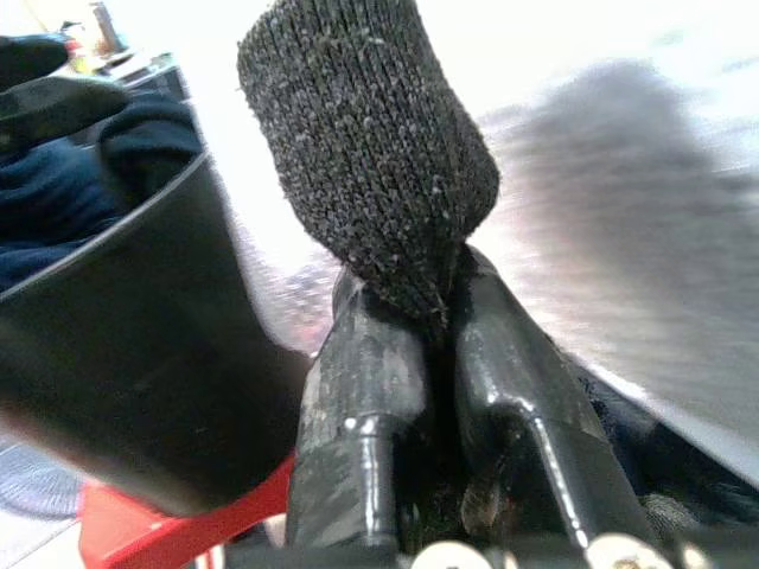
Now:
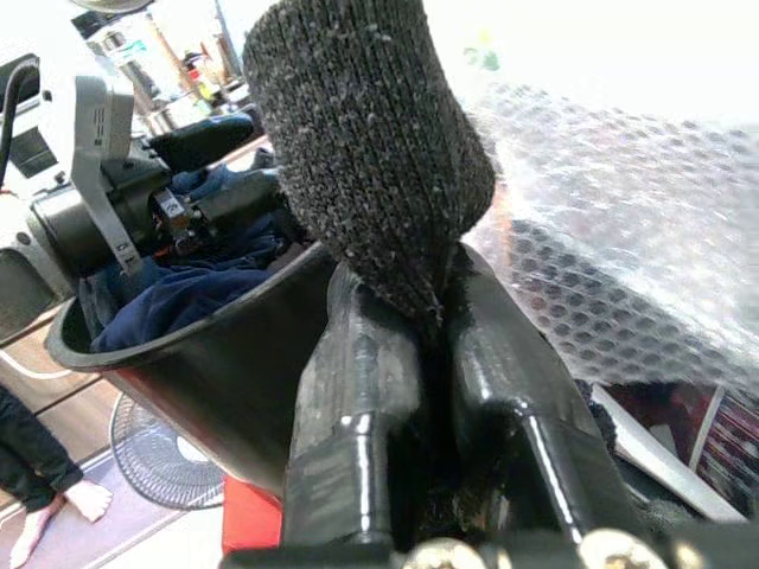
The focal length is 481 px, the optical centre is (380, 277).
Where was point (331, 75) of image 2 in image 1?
moved
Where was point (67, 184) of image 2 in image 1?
out of view
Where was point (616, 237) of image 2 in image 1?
hidden
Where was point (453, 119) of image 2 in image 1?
on the gripper
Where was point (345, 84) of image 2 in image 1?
moved
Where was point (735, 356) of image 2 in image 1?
hidden
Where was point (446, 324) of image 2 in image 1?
on the gripper
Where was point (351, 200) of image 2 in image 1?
moved
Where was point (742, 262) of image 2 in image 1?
hidden
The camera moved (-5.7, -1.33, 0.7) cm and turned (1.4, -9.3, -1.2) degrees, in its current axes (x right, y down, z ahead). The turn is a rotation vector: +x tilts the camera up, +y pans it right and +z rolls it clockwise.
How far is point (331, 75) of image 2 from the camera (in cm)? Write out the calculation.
Same point in image 1: it moved, so can't triangulate
Depth by eye ≈ 5.8 cm
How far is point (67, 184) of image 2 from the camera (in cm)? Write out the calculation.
Same point in image 1: out of view, so can't triangulate
Depth by eye ≈ 23.4 cm
